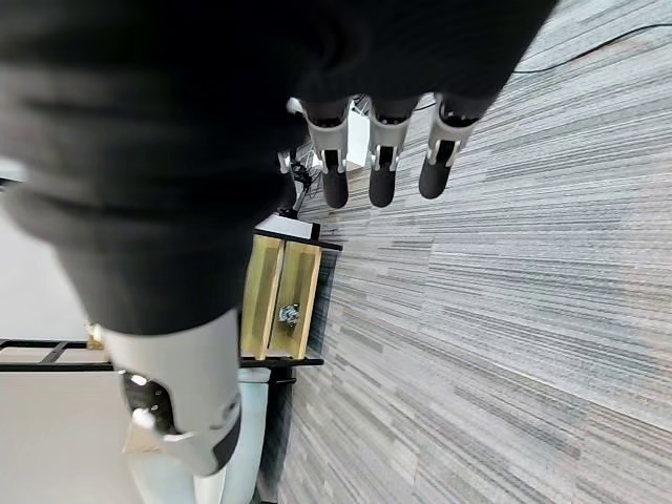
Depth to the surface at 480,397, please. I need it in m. 0.684 m
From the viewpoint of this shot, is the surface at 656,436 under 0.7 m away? Yes
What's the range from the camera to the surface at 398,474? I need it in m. 0.853 m
